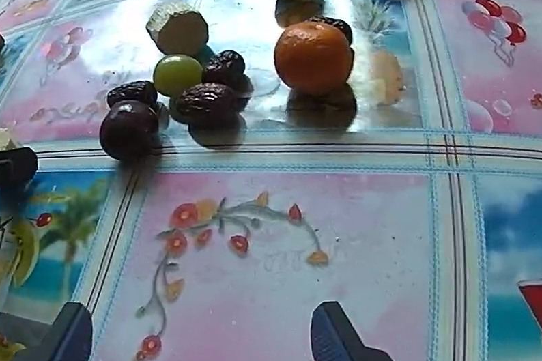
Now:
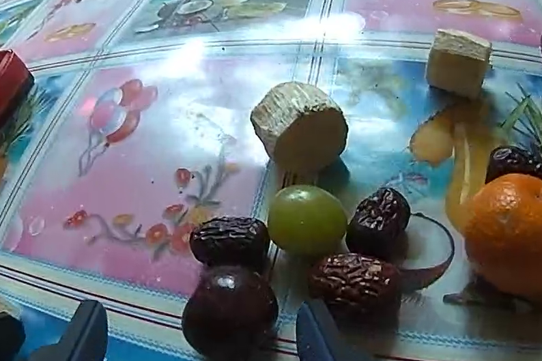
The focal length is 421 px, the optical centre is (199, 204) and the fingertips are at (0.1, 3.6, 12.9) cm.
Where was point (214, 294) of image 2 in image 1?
[115, 115]
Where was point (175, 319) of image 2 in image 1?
[100, 149]
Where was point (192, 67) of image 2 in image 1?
[117, 13]
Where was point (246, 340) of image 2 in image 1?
[140, 147]
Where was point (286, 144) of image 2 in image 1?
[165, 37]
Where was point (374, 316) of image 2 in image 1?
[221, 121]
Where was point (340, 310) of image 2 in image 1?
[194, 115]
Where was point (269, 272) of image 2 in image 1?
[158, 111]
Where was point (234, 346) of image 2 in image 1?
[131, 148]
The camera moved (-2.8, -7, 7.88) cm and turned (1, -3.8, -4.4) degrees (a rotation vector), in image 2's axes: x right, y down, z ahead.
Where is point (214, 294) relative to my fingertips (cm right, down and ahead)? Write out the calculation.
Same point in image 1: (115, 115)
Lens distortion: small
Without the rotation = (115, 115) rotated by (-1, 3.8, 4.4) degrees = (151, 118)
Shift in y = 118 - 294 = -176 px
Pixels from centre = 118 - 204 = -86 px
Depth = (focal length * move down - pixels from centre * move ahead) / shift = (421 * (-7) - (-86) * 7.88) / (-176) = (-2947 - (-677.68)) / (-176) = -2269.32 / (-176) = 12.9 cm
Right of the camera = (x - centre x) * depth / focal length = (214 - 199) * 12.9 / 421 = 0.5 cm
Down from the camera = (y - centre y) * depth / focal length = (294 - 204) * 12.9 / 421 = 2.8 cm
From the fingertips = (right, down, depth) - fingertips = (0.5, 2.8, 12.9) - (0.1, 3.6, 12.9) = (0.4, -0.8, 0.0) cm
Between the fingers? yes
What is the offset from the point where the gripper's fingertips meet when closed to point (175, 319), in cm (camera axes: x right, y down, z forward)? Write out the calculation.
Same point in image 1: (100, 149)
Lens distortion: small
Without the rotation = (100, 149) rotated by (-1, 3.8, 4.4) degrees = (133, 151)
Shift in y = 151 - 319 = -168 px
Pixels from centre = 151 - 204 = -53 px
Depth = (focal length * move down - pixels from centre * move ahead) / shift = (421 * (-7) - (-53) * 7.88) / (-168) = (-2947 - (-417.64)) / (-168) = -2529.36 / (-168) = 15.1 cm
Right of the camera = (x - centre x) * depth / focal length = (175 - 199) * 15.1 / 421 = -0.9 cm
Down from the camera = (y - centre y) * depth / focal length = (319 - 204) * 15.1 / 421 = 4.1 cm
From the fingertips = (right, down, depth) - fingertips = (-0.9, 4.1, 15.1) - (0.1, 3.6, 12.9) = (-1.0, 0.5, 2.2) cm
Between the fingers? no
